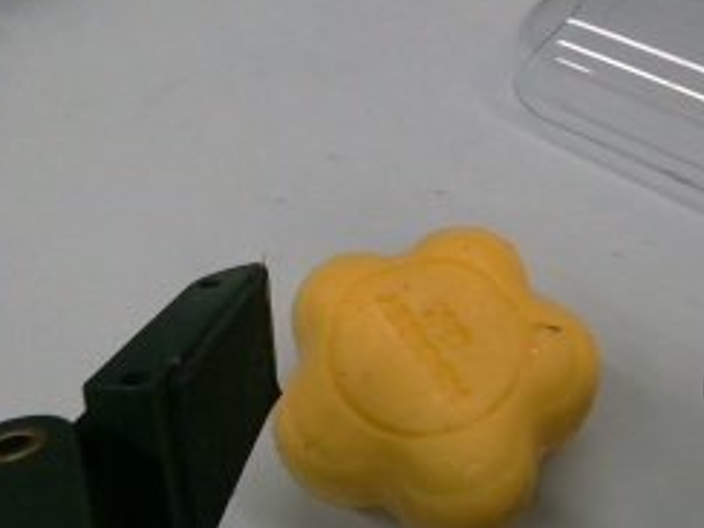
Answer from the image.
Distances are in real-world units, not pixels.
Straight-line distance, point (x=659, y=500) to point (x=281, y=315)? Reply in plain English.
The distance is about 101 millimeters.

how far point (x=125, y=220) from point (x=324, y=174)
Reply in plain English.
The distance is about 60 millimeters.

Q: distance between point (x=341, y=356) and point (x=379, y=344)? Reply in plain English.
About 7 millimeters.

